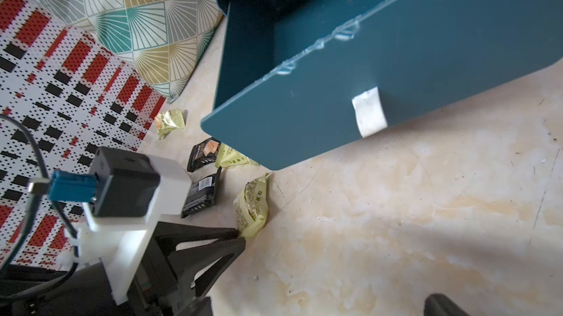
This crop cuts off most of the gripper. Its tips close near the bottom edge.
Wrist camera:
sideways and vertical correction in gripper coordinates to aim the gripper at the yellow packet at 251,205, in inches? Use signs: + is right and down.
(-3.0, 2.1)

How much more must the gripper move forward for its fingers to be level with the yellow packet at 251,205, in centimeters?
16.7

